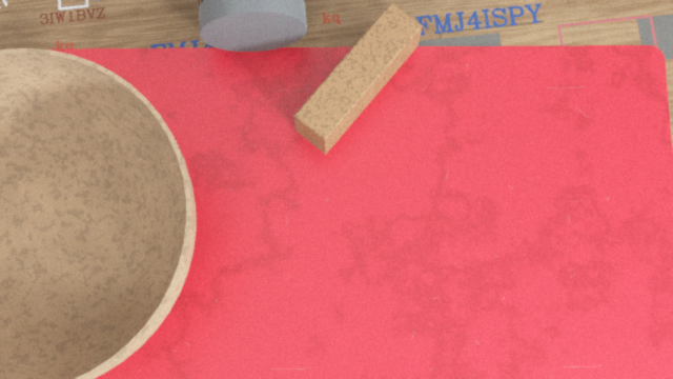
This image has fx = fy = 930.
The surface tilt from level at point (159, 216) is 48°.
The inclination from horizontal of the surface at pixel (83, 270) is 0°.
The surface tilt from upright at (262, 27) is 0°.
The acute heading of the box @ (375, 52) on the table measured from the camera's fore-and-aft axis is 39°.
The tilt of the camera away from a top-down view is 11°.
